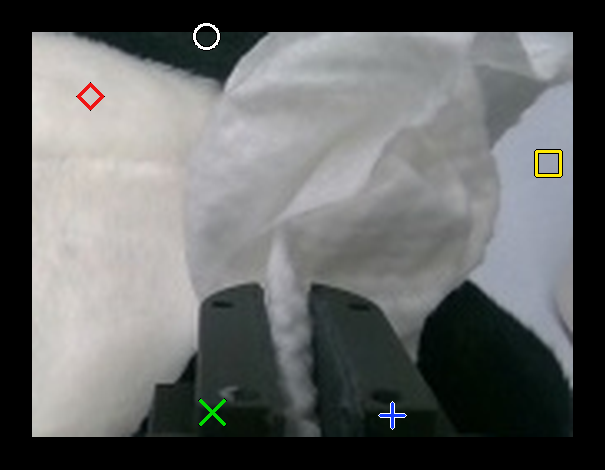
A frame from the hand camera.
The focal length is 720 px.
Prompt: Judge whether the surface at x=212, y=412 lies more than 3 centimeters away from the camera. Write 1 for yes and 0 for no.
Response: 1

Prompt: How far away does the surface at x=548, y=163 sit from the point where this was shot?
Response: 49.8 centimeters.

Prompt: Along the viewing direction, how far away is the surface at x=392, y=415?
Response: 7.4 centimeters.

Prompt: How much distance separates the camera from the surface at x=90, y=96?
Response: 13.4 centimeters.

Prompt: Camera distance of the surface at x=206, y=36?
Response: 17.5 centimeters.

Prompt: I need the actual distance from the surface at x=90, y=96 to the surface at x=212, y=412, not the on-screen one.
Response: 8.2 centimeters.

